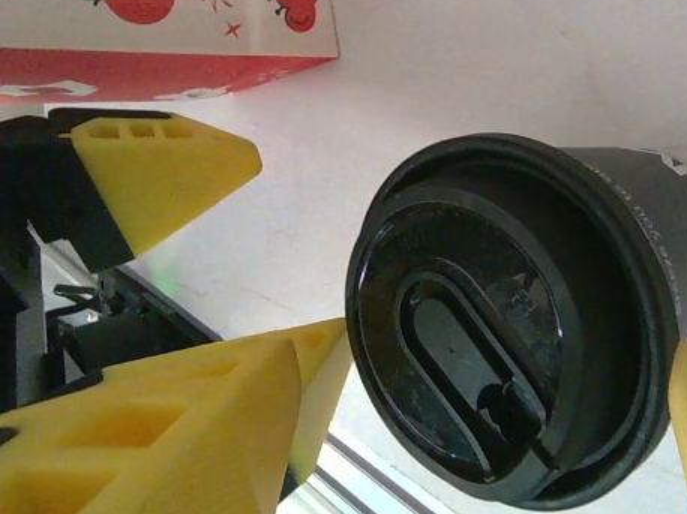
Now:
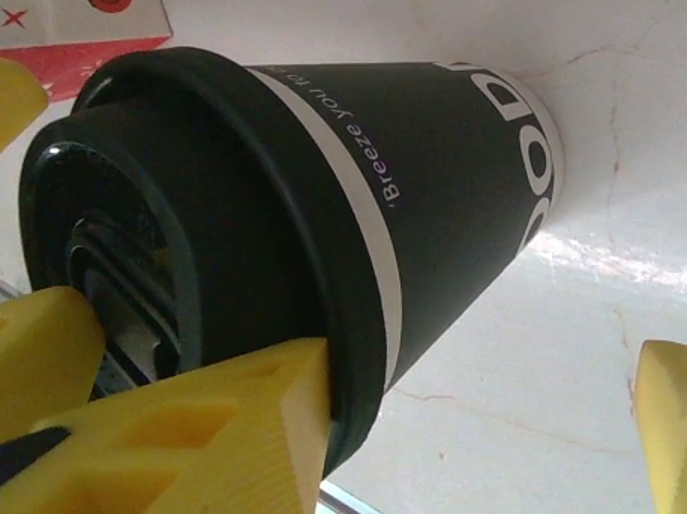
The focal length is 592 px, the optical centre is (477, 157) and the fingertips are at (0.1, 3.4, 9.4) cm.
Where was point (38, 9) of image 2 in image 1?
[249, 24]
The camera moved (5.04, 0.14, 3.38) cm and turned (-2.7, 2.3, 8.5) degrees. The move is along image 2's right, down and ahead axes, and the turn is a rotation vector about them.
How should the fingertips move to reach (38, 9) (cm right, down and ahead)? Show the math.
Match in image 1: (249, 24)
Lens distortion: small
Corrected for the turn = (249, 24) rotated by (2.7, -2.3, -8.5) degrees = (199, 30)
Shift in x = 199 − 38 = 161 px
Pixels from centre = 199 − 477 = -278 px
Depth = (focal length × move right − pixels from centre × move ahead) / shift = (592 × 5.04 − (-278) × 3.38) / 161 = (2983.68 − (-939.64)) / 161 = 3923.32 / 161 = 24.4 cm
Right of the camera ≈ -18.4 cm
Down from the camera ≈ -6.2 cm
Offset = (right, down, depth) − fingertips = (-18.4, -6.2, 24.4) − (0.1, 3.4, 9.4) = (-18.5, -9.6, 15.0) cm
Would closing now pinch that exact spot? no
